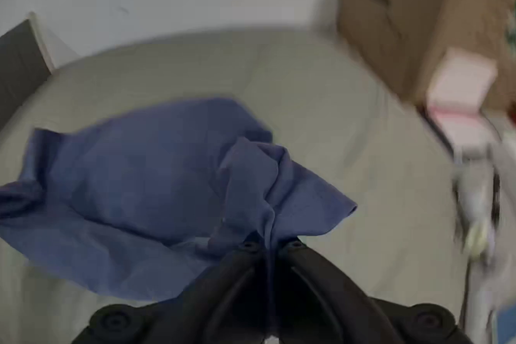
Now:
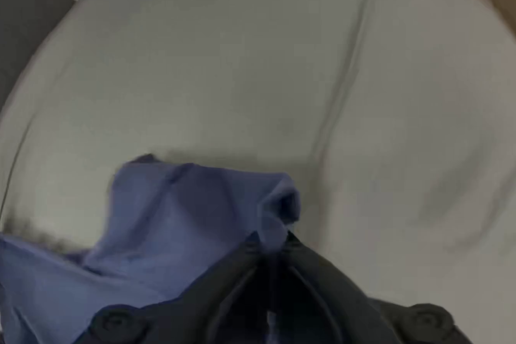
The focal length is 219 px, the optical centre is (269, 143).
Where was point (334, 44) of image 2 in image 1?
[223, 86]
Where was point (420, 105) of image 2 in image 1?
[263, 102]
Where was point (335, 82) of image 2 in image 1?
[221, 100]
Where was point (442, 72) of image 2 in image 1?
[280, 87]
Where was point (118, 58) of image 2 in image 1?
[108, 103]
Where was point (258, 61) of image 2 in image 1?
[187, 97]
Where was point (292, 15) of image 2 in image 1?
[204, 76]
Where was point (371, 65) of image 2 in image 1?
[239, 91]
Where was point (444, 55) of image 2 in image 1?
[284, 79]
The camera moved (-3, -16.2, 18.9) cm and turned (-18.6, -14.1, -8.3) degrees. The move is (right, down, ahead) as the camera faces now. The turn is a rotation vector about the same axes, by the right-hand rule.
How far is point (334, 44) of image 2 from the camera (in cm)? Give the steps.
Same point in image 1: (223, 86)
Lens distortion: too large to triangulate
Depth by eye ≈ 19.8 cm
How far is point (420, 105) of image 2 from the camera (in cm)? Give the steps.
Same point in image 1: (263, 102)
Lens distortion: too large to triangulate
Depth by eye ≈ 16.1 cm
